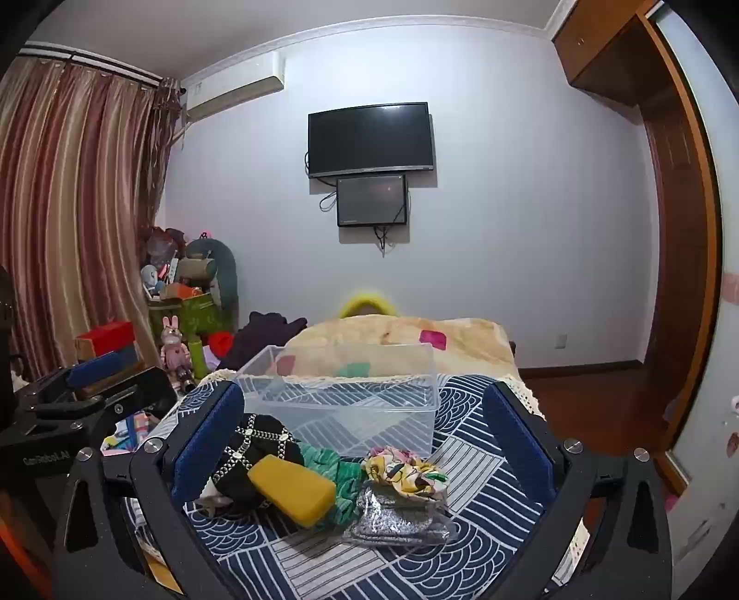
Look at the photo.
How far is pixel (491, 409) from where the picture was taken? Answer: 0.3ft.
How far is the blue patterned cloth at (485, 484) from where the picture was taken? Answer: 0.7ft.
How far is pixel (326, 141) from where the picture was taken? Answer: 4.9ft.
How far is pixel (205, 100) from where the picture was taken? Answer: 4.8ft.
